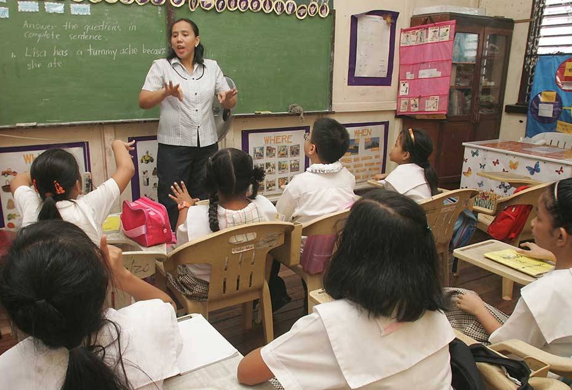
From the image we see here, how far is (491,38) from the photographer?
4.89 metres

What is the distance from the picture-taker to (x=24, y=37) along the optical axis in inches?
113

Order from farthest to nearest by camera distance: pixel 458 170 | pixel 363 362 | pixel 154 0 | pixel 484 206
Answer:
pixel 458 170
pixel 484 206
pixel 154 0
pixel 363 362

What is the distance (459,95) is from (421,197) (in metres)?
2.73

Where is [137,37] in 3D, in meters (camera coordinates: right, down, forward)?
(-1.07, -1.13, 3.27)

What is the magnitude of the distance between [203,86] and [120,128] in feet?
2.35

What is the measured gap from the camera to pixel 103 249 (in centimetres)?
113

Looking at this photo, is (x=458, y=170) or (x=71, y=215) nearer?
(x=71, y=215)

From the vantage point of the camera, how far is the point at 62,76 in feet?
9.98

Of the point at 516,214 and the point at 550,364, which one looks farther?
the point at 516,214

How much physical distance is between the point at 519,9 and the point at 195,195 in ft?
13.0

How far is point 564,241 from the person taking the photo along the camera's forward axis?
1413 millimetres

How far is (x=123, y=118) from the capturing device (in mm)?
3345

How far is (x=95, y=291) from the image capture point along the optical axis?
779 millimetres

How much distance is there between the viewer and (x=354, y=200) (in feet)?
7.61

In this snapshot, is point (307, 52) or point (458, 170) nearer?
point (307, 52)

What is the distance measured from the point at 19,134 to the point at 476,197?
3.67m

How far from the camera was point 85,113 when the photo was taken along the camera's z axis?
3.18m

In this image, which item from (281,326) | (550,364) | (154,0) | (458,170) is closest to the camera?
(550,364)

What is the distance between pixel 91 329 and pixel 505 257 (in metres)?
1.57

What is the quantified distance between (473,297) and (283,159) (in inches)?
115

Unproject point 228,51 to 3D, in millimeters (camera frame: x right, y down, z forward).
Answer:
(-468, -1159, 3686)

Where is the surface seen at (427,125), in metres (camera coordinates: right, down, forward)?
(1.43, -0.70, 4.75)
